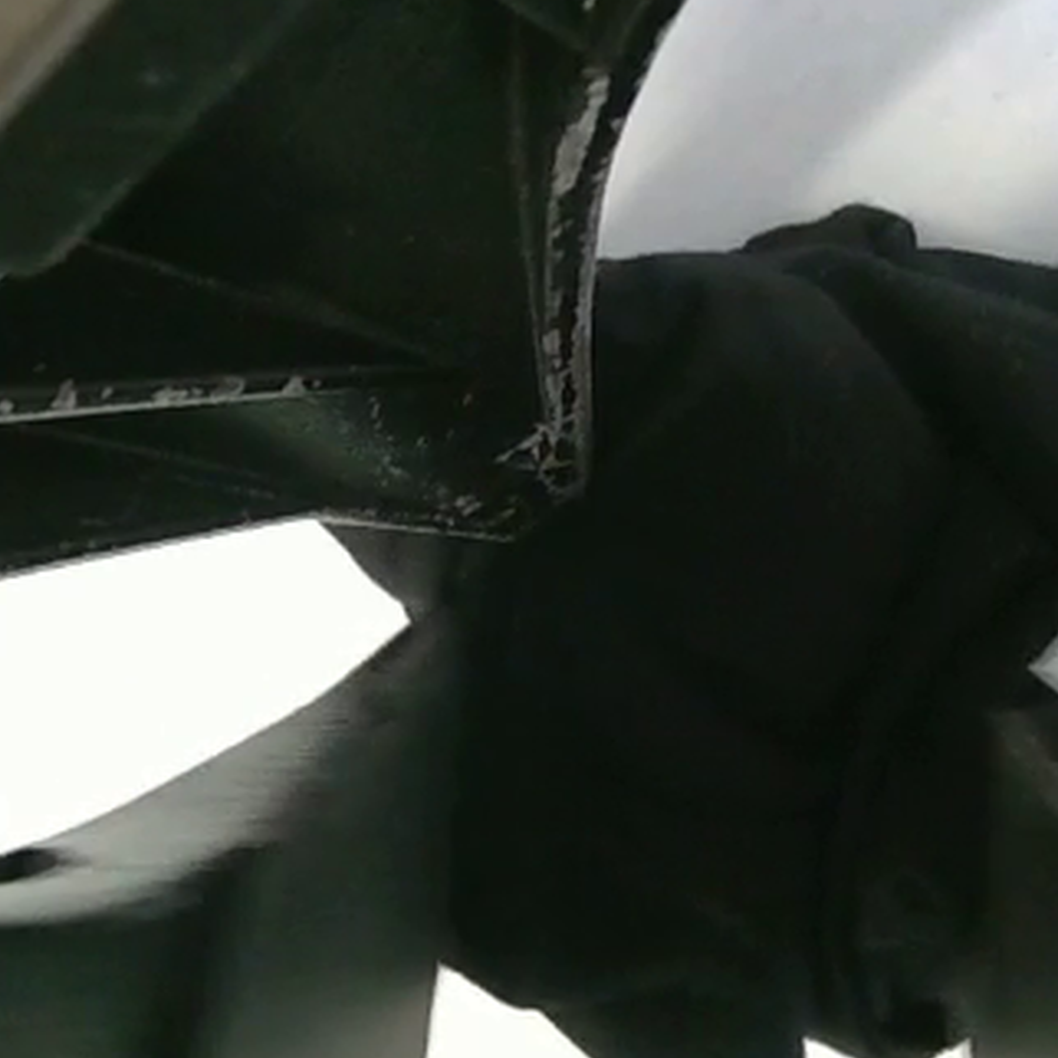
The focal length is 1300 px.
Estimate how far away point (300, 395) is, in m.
0.103
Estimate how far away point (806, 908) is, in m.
0.134
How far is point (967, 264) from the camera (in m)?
0.154
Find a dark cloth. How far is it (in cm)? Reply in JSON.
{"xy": [882, 455], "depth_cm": 13.2}
